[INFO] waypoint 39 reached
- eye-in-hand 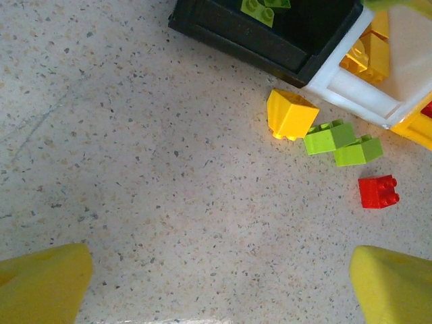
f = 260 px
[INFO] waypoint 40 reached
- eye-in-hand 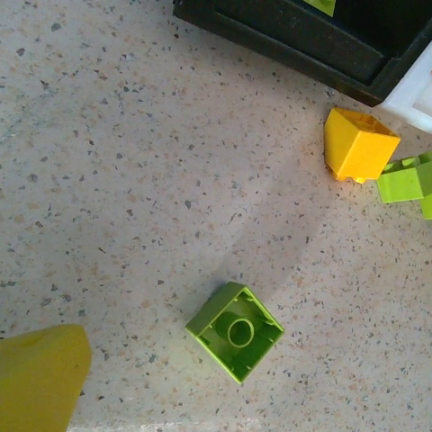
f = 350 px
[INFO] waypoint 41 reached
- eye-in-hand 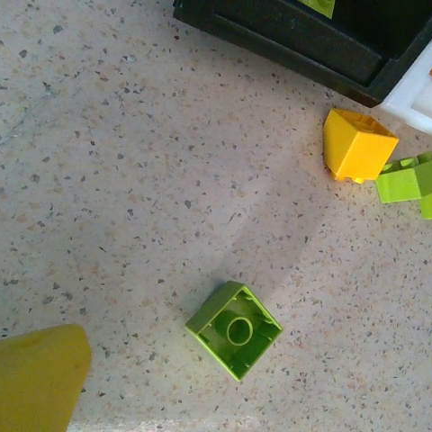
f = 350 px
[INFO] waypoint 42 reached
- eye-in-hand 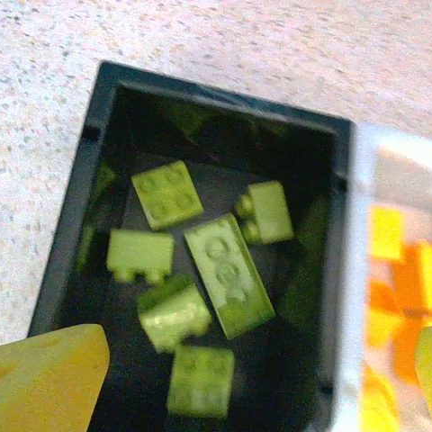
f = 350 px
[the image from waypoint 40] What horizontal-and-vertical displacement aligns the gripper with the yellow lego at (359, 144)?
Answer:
Shift it 54 mm to the right and 20 mm up.
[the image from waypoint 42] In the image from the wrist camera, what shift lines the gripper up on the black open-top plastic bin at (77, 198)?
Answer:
The move is 72 mm to the left and 17 mm up.
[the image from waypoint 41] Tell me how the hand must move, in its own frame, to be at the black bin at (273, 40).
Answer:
5 mm to the right, 71 mm up and 118 mm forward to get there.
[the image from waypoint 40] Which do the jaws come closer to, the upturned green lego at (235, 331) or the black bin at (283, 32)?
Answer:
The upturned green lego is nearest.
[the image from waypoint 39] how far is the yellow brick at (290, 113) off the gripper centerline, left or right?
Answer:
Probably 56 mm to the right.
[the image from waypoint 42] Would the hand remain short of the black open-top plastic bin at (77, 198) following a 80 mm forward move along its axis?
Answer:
no
